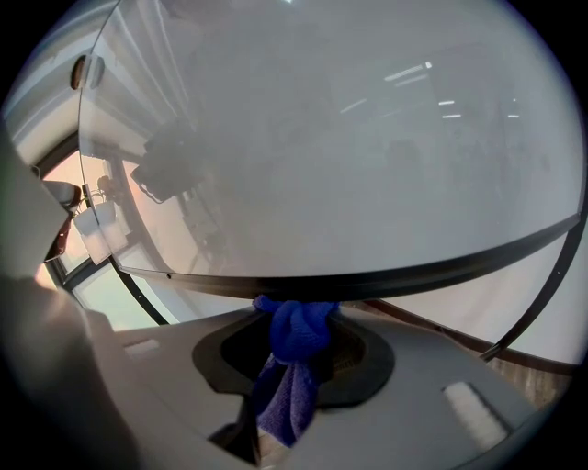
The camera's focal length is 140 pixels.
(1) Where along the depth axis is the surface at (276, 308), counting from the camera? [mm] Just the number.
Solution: 92
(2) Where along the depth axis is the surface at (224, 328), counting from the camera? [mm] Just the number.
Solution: 61
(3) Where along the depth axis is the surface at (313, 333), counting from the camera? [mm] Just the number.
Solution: 75
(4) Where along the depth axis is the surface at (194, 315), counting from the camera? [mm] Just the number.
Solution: 579
